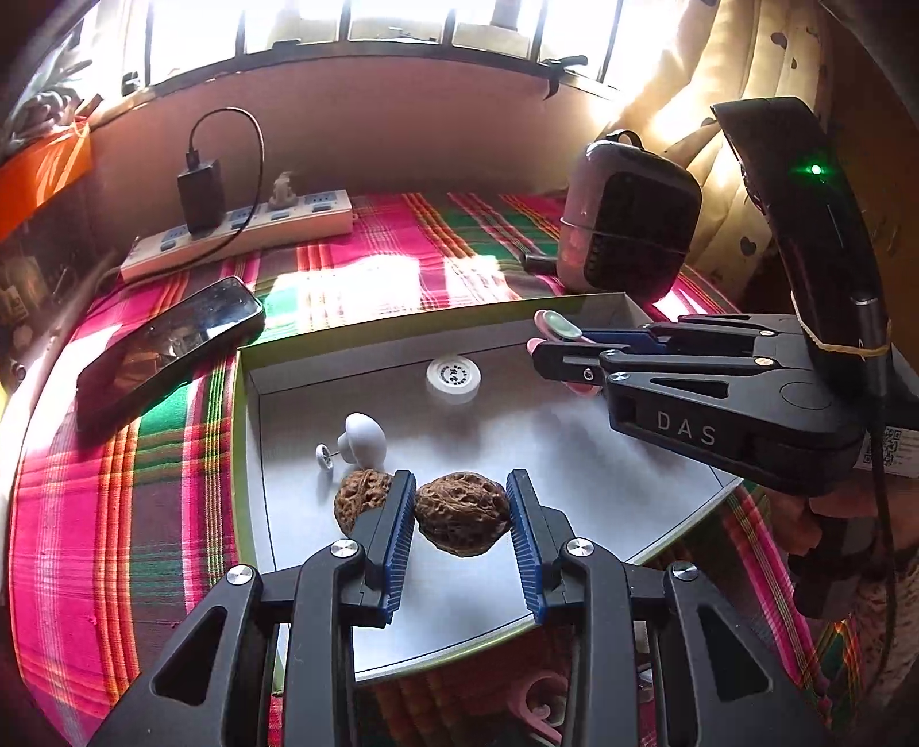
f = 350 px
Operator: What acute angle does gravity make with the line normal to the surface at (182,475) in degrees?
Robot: 0°.
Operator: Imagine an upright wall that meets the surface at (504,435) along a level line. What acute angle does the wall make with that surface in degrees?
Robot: 88°.
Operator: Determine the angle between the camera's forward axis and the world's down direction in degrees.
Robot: 44°.
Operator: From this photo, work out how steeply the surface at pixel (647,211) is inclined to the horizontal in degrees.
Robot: 82°.
